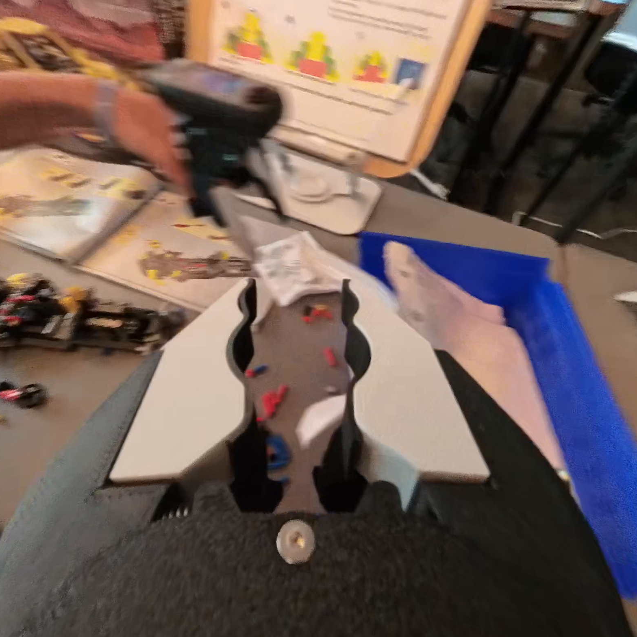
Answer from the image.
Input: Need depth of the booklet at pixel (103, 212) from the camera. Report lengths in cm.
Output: 45.0 cm
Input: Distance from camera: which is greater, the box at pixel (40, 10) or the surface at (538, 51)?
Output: The surface at (538, 51)
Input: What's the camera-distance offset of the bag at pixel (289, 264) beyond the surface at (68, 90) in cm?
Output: 15.6 cm
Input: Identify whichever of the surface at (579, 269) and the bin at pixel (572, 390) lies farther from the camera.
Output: The surface at (579, 269)
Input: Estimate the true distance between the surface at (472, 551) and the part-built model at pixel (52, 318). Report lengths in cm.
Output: 44.4 cm
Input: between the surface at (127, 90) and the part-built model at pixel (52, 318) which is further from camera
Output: The part-built model at pixel (52, 318)
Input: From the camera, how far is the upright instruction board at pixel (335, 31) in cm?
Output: 35.7 cm
